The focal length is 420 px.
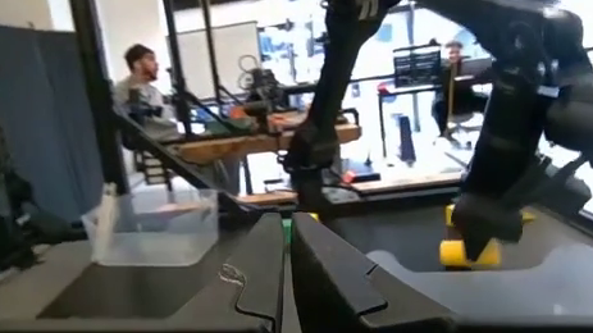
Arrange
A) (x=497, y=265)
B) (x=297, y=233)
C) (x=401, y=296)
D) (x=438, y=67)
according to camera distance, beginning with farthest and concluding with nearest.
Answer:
(x=438, y=67)
(x=497, y=265)
(x=297, y=233)
(x=401, y=296)

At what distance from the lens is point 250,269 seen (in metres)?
0.072

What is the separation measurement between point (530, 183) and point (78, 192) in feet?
10.799

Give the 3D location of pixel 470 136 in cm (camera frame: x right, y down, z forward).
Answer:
(143.8, -25.1, 360.7)

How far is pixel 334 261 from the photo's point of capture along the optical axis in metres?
0.077

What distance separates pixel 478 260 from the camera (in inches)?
19.78

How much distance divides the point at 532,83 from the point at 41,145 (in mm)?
3106

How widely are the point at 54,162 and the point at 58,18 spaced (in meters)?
1.082

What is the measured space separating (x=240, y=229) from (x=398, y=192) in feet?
1.016

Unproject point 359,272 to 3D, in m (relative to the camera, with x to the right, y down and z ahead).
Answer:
(0.011, 0.018, 0.073)

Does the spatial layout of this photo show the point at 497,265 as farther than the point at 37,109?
No

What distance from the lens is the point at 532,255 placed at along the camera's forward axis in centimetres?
56.0

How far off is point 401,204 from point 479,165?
32.8 centimetres

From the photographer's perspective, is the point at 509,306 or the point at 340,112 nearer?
the point at 509,306

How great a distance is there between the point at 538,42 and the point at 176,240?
51.6cm

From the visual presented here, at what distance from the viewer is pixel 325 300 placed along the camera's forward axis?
0.074 m

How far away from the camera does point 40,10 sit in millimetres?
2737

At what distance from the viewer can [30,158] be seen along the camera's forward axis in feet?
8.669

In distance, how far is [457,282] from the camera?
1.364 feet

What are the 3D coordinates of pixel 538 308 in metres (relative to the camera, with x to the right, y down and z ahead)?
(0.225, 0.132, 0.410)

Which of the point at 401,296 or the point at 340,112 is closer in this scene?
the point at 401,296

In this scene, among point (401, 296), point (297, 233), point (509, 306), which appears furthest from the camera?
point (509, 306)

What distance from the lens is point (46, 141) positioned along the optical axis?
9.225ft
